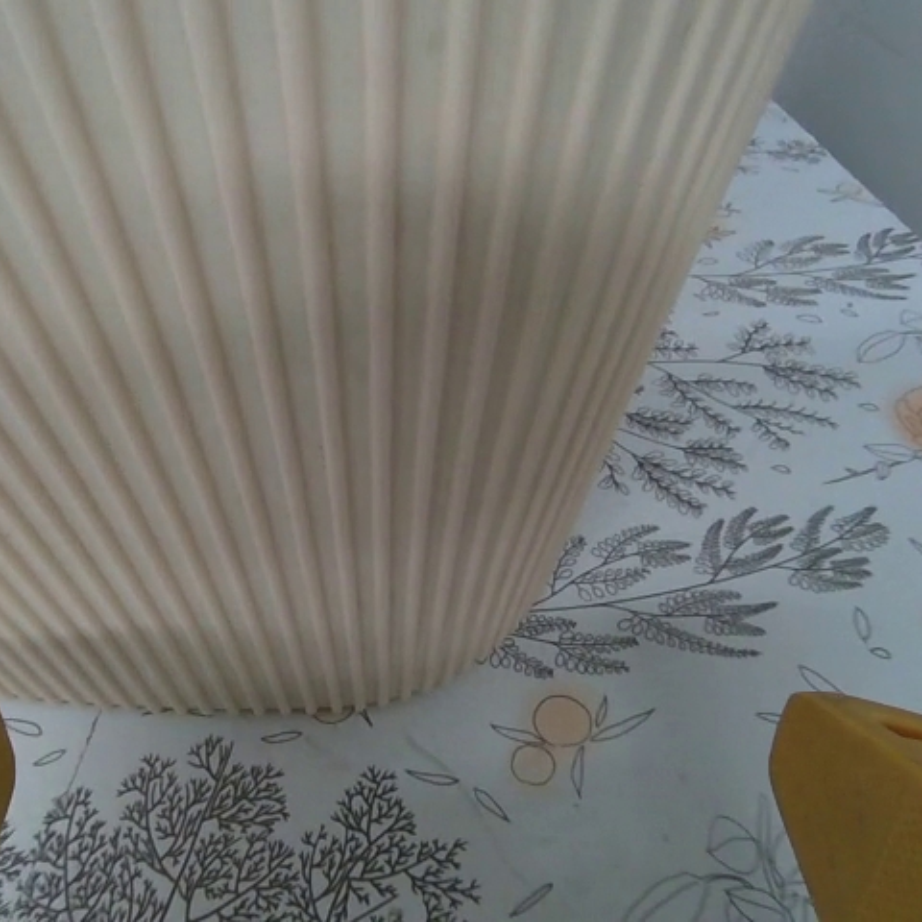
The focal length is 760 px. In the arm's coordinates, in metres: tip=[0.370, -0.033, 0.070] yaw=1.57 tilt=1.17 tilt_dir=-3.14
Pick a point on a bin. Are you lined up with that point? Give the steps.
Bin: at (250, 325)
Going straight down, the gripper lands at: (399, 854)
Gap right in the image: about -0.012 m
Gap up in the image: about 0.025 m
Image right, in the arm's axes = (cos(yaw), sin(yaw)) = (cos(1.57), sin(1.57)) = (0.001, 1.000)
Image up, in the arm's axes = (-sin(yaw), cos(yaw)) = (-1.000, 0.001)
Move = gap right * image right + gap up * image up = -0.012 * (0.001, 1.000) + 0.025 * (-1.000, 0.001) = (-0.025, -0.012) m
Target = tip + move = (0.370, -0.033) + (-0.025, -0.012) = (0.345, -0.045) m
Distance to move = sqrt((-0.025)^2 + (-0.012)^2) = 0.028 m
Lined up (within 0.02 m)? 0.028 >= 0.02, so no
